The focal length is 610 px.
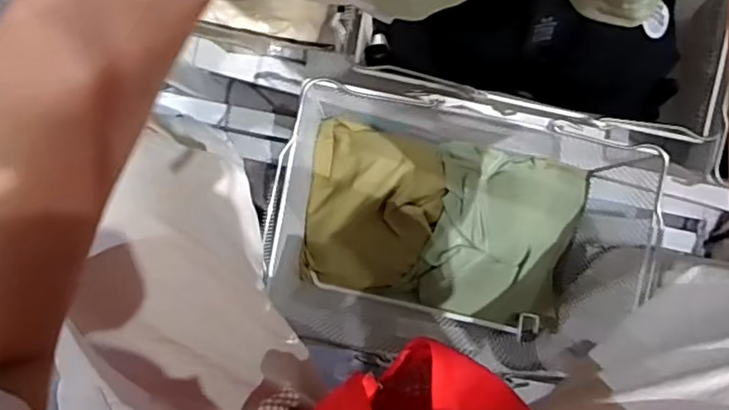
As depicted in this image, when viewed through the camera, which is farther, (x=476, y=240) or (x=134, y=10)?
(x=476, y=240)

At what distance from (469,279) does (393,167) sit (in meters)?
0.15

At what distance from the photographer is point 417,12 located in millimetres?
366

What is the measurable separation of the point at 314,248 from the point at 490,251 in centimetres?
18.8

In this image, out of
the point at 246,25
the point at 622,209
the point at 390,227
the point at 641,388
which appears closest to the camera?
the point at 641,388

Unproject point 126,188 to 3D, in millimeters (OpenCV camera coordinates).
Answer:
(-135, -9, 347)

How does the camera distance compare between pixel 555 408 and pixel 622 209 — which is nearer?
pixel 555 408

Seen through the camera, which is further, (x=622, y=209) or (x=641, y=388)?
(x=622, y=209)

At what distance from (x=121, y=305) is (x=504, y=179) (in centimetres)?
43.3

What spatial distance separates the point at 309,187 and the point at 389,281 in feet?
0.44

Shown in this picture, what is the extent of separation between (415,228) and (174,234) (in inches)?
12.80

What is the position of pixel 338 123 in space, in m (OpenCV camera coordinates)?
(-0.027, -0.085, 0.640)

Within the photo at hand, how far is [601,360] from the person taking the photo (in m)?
0.54

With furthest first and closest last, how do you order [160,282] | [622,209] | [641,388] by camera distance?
[622,209]
[641,388]
[160,282]

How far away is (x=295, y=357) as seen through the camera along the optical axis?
47.1 centimetres

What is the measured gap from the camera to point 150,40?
0.14 meters

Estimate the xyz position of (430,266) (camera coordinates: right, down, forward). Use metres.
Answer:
(0.071, 0.067, 0.667)

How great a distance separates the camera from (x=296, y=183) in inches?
25.65

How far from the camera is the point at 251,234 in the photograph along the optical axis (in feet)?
1.54

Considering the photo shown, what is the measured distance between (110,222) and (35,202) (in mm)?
154

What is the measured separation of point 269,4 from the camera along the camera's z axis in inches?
20.76

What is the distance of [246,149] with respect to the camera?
0.82 metres

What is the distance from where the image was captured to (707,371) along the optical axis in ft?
1.42
